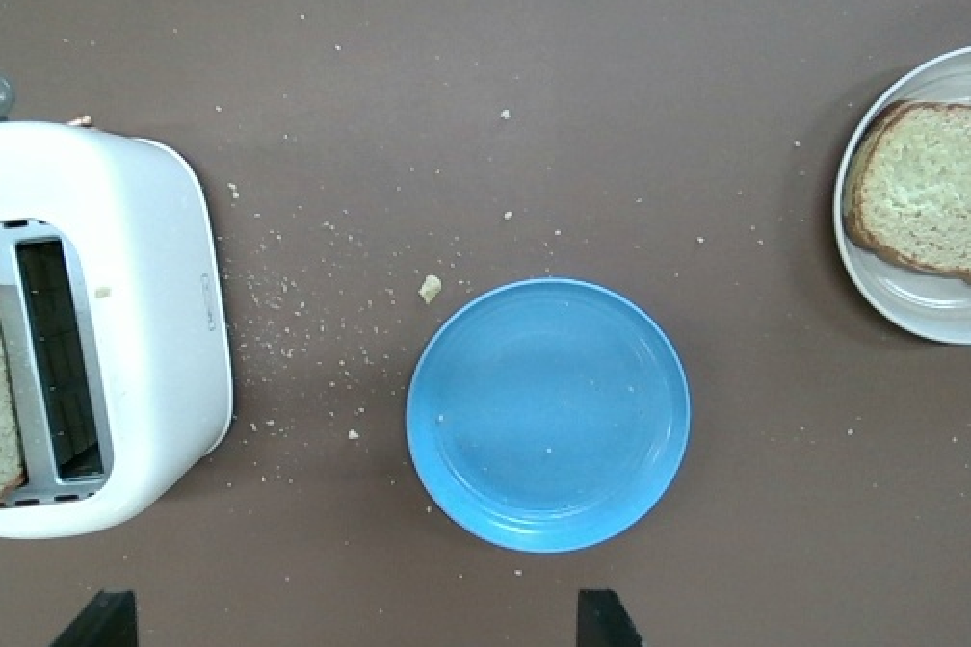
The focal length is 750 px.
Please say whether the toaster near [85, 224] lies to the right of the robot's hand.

No.

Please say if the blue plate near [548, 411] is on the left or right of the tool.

Right.

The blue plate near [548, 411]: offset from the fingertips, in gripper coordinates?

Right: 0.112 m; down: 0.034 m; forward: 0.377 m.

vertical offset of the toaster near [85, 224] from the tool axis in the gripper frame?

Up: 0.094 m.

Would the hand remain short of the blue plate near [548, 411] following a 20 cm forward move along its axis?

Yes.

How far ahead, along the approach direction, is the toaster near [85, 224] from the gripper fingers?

Approx. 0.220 m.

